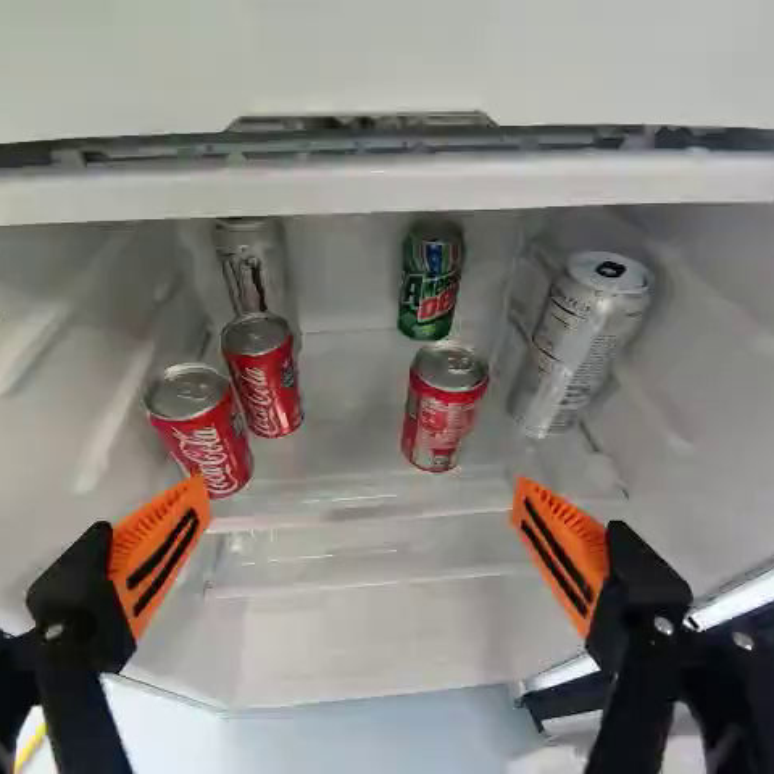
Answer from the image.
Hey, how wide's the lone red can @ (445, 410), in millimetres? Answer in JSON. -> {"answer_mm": 52}
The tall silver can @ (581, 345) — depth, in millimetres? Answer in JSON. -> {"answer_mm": 279}
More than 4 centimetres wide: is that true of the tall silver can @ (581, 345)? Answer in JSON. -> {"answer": true}
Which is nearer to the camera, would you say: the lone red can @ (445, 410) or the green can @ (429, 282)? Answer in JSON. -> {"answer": "lone red can"}
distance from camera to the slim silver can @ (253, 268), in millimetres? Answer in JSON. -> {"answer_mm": 344}
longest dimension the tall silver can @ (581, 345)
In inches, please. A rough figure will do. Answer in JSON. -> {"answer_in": 6}
